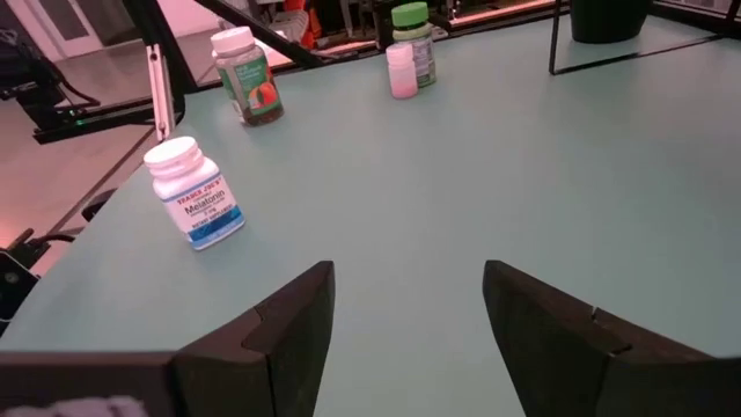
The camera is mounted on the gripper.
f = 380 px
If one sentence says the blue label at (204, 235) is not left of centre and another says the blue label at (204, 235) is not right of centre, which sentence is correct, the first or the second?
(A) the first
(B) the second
(B) the second
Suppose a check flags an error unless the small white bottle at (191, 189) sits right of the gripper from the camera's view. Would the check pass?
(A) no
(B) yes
(A) no
